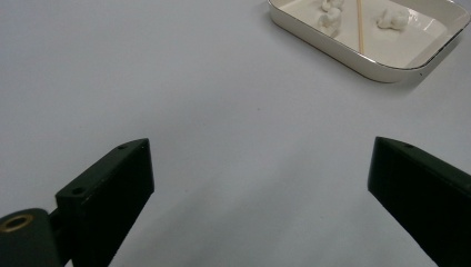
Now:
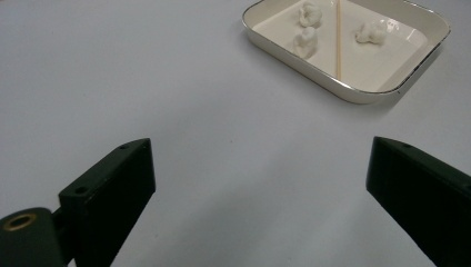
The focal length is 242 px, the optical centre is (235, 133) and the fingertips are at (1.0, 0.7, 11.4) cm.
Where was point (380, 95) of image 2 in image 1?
[406, 71]
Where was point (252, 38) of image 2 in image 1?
[276, 18]
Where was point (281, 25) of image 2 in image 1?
[305, 8]
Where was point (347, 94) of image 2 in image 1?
[372, 70]
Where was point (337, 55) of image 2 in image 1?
[360, 38]
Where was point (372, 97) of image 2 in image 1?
[398, 73]
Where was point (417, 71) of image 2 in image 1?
[441, 52]
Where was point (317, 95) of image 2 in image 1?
[341, 72]
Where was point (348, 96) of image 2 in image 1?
[373, 73]
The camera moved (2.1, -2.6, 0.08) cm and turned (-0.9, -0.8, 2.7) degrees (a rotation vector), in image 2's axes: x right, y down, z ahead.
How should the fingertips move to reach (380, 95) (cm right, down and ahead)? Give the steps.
In image 1: (406, 71)
Lens distortion: small
Corrected for the turn = (406, 71) rotated by (0.9, 0.8, -2.7) degrees = (409, 58)
Parallax in y = 58 − 95 = -37 px
Pixels from centre = 58 − 133 = -75 px
Depth = (focal length × move down − pixels from centre × move ahead) / parallax = (242 × (-2.6) − (-75) × 0.08) / (-37) = (-629.2 − (-6)) / (-37) = -623.2 / (-37) = 16.8 cm
Right of the camera = (x − centre x) × depth / focal length = (380 − 235) × 16.8 / 242 = 10.1 cm
Down from the camera = (y − centre y) × depth / focal length = (95 − 133) × 16.8 / 242 = -2.6 cm
Offset = (right, down, depth) − fingertips = (10.1, -2.6, 16.8) − (1.0, 0.7, 11.4) = (9.1, -3.3, 5.4) cm
Between the fingers? no
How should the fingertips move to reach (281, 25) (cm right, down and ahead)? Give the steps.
In image 1: (305, 8)
Lens distortion: small
Corrected for the turn = (305, 8) rotated by (0.9, 0.8, -2.7) degrees = (303, -1)
Parallax in y = -1 − 25 = -26 px
Pixels from centre = -1 − 133 = -134 px
Depth = (focal length × move down − pixels from centre × move ahead) / parallax = (242 × (-2.6) − (-134) × 0.08) / (-26) = (-629.2 − (-10.72)) / (-26) = -618.48 / (-26) = 23.8 cm
Right of the camera ≈ 4.5 cm
Down from the camera ≈ -10.8 cm
Offset = (right, down, depth) − fingertips = (4.5, -10.8, 23.8) − (1.0, 0.7, 11.4) = (3.5, -11.5, 12.4) cm
Between the fingers? no
